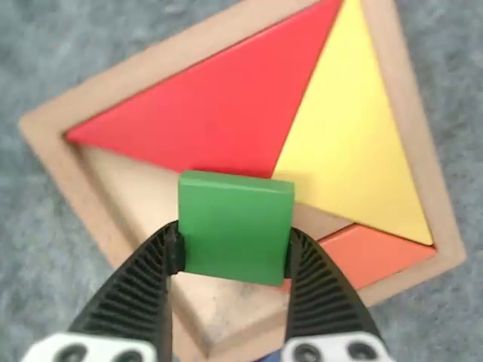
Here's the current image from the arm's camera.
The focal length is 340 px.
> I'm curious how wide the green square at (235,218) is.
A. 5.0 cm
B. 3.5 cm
B. 3.5 cm
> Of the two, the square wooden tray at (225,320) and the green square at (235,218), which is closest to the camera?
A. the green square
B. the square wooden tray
A. the green square
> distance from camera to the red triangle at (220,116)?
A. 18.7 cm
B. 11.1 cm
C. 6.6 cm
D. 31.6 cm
B. 11.1 cm
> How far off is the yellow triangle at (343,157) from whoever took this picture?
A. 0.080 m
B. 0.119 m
B. 0.119 m
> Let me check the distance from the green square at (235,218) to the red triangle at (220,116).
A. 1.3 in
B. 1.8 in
A. 1.3 in
